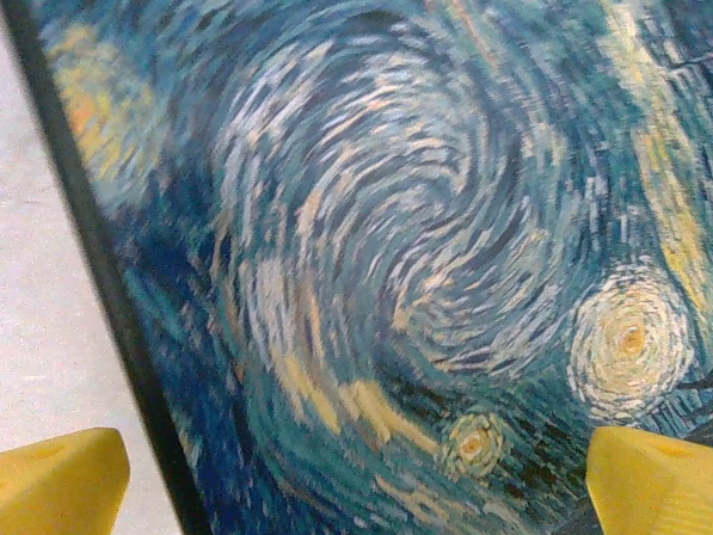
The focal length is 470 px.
Can you tell how far the spot at 86,274 is from the camera?
13.9 cm.
Which has more distance from the camera: the spot at 13,257 or the spot at 43,479?
The spot at 13,257.
Estimate the distance from the camera to the spot at 61,44.
12.9 cm.
When you look at this picture and think about how far things are from the camera, which would you say is nearer, the spot at 147,97 or the spot at 653,461?
The spot at 653,461.
Tell me the distance between the camera and the spot at 8,491.
6.5 cm.
Find the distance between the spot at 8,491 and the spot at 147,97.
10.3 cm.
